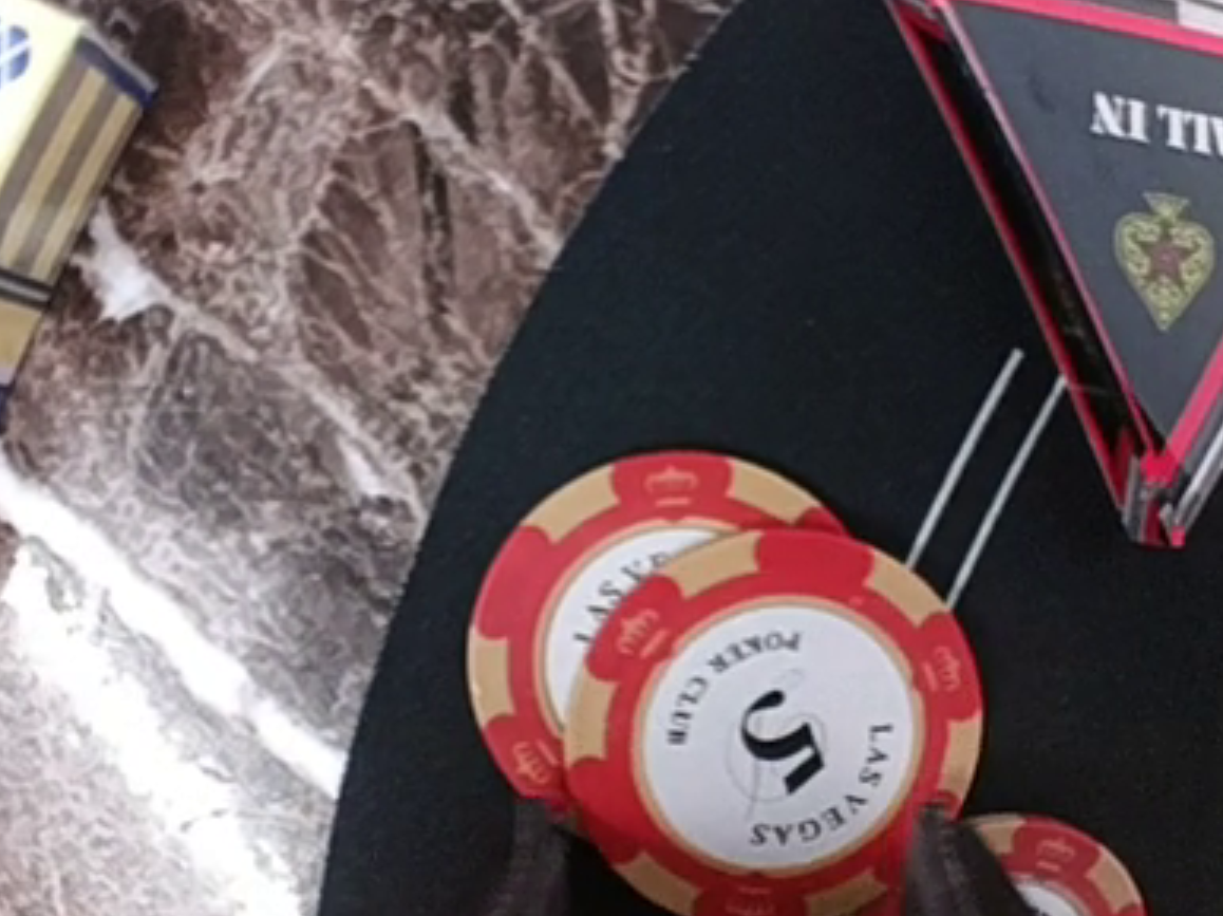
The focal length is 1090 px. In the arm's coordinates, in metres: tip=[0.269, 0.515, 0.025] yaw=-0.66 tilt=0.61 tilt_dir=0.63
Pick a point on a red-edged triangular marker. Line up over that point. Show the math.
Red-edged triangular marker: at (1164, 141)
Where the gripper would land: (735, 869)
Gap right in the picture ≈ 0.048 m
Gap up in the picture ≈ 0.072 m
Picture right, in the arm's axes = (cos(yaw), sin(yaw)) = (cos(-0.66), sin(-0.66)) = (0.790, -0.613)
Picture up, in the arm's axes = (-sin(yaw), cos(yaw)) = (0.613, 0.790)
Move = gap right * picture right + gap up * picture up = 0.048 * (0.790, -0.613) + 0.072 * (0.613, 0.790) = (0.082, 0.027) m
New position = tip + move = (0.269, 0.515) + (0.082, 0.027) = (0.351, 0.542) m
Length of the move = sqrt(0.082^2 + 0.027^2) = 0.086 m
Lined up before the move (within 0.02 m)? 0.086 >= 0.02, so no
